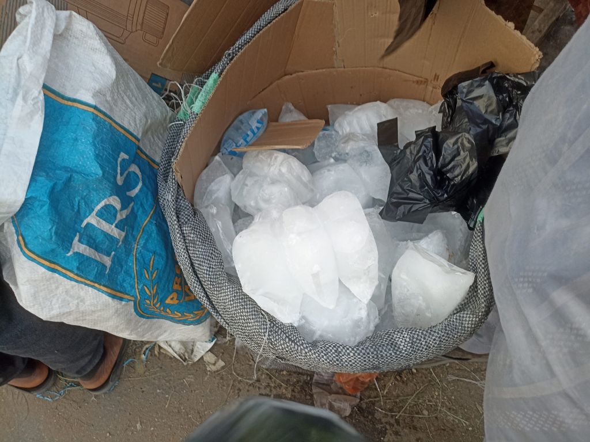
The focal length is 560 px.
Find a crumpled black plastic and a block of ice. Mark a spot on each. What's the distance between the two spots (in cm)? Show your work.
Crumpled black plastic: at (457, 149), depth ≈ 99.9 cm
Block of ice: at (351, 242), depth ≈ 94.2 cm
Difference across the image ≈ 25.4 cm
Depth difference = 99.9 − 94.2 = 5.7 cm
Straight-line distance = √(difference across the image² + depth difference²) = √(25.4² + 5.7²) = 26.0 cm
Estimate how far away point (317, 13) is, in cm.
109.9
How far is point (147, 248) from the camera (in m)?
1.044
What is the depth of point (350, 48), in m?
1.186
